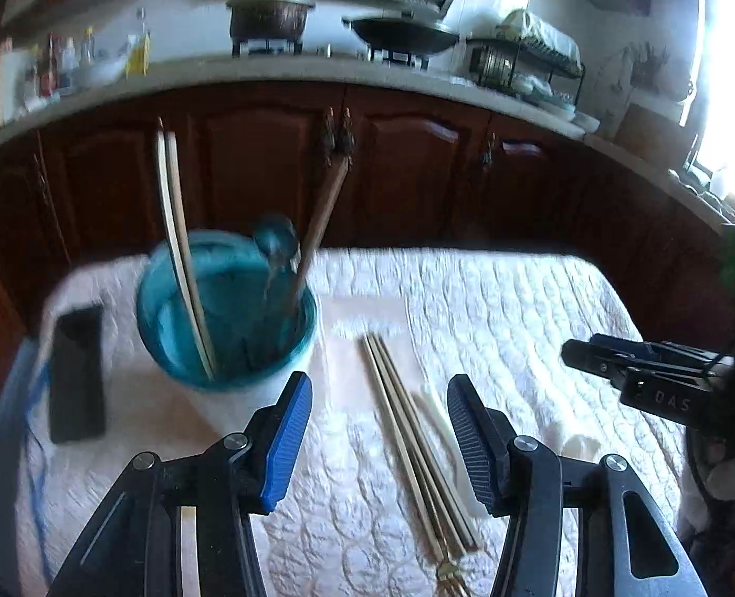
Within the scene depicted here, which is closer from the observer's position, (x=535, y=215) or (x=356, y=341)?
(x=356, y=341)

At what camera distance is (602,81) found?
40.04 inches

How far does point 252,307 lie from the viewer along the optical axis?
0.24m

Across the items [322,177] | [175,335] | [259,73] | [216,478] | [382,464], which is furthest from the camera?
[322,177]

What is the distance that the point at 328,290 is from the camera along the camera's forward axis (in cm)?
35.4

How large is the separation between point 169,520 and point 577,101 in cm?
172.1

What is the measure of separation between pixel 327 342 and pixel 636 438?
39.5 cm

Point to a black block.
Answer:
(76, 377)

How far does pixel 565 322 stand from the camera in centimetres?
40.0

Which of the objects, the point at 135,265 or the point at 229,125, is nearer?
the point at 135,265

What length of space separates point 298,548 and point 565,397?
318mm

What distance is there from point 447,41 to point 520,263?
2.508 feet

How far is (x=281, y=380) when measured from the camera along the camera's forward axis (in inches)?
7.09

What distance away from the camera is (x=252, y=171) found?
68.6cm

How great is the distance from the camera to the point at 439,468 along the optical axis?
0.792 ft

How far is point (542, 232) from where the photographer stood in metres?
1.05

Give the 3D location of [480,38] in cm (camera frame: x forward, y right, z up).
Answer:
(68.5, 32.6, 77.5)

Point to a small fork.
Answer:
[454,589]

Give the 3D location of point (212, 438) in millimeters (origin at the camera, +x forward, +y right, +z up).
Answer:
(236, -134, -119)
